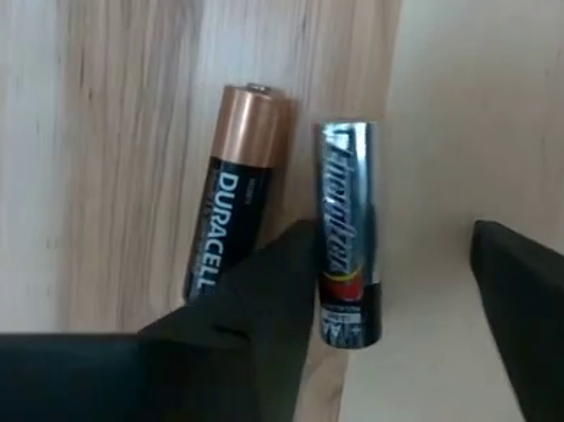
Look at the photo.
Question: Can I get the width of the silver battery at (349, 231)?
Answer: About 11 millimeters

Question: What is the depth value of the copper-topped battery at (230, 191)?
Answer: About 94 millimeters

Question: Report the depth value at the silver battery at (349, 231).
Answer: About 93 millimeters

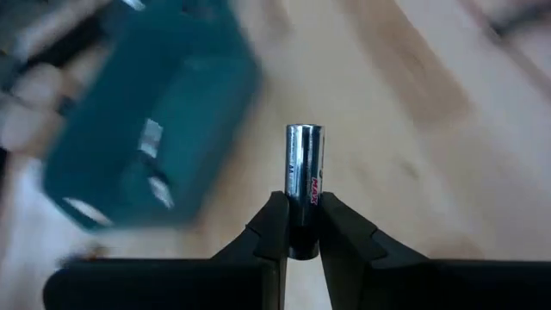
Question: Can I get the width of the silvery battery?
Answer: About 13 millimeters

Question: What is the depth value of the silvery battery?
Answer: About 96 millimeters

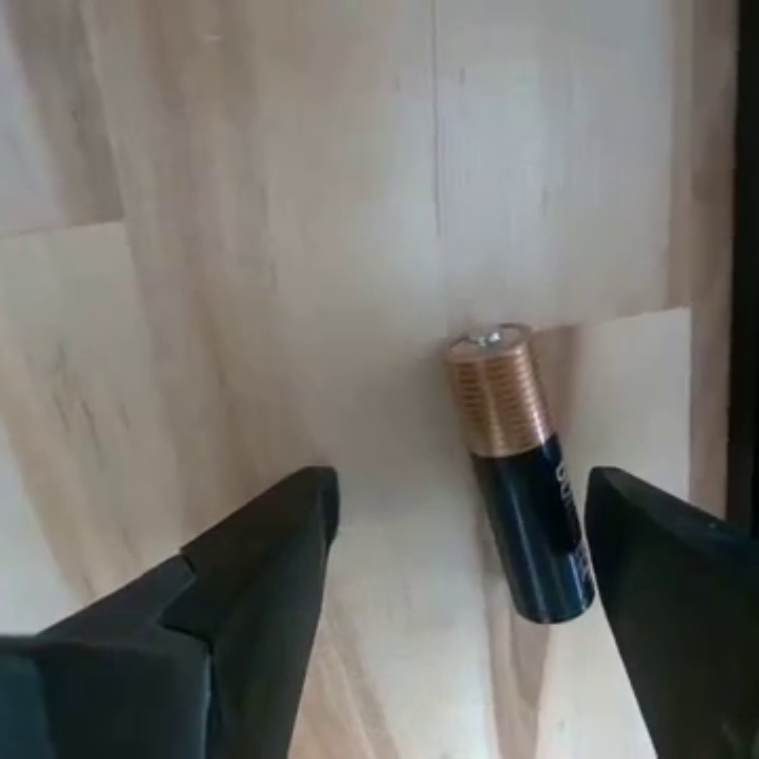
Question: Can I get the width of the copper-and-black battery?
Answer: About 13 millimeters

Question: What is the depth value of the copper-and-black battery?
Answer: About 103 millimeters

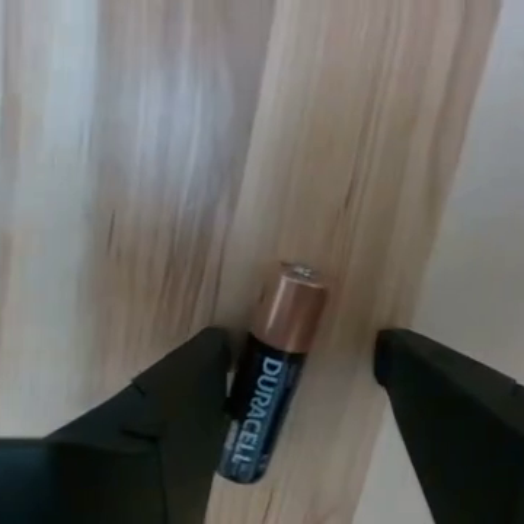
Question: Can I get the width of the black-and-copper battery?
Answer: About 12 millimeters

Question: What is the depth value of the table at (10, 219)?
Answer: About 90 millimeters

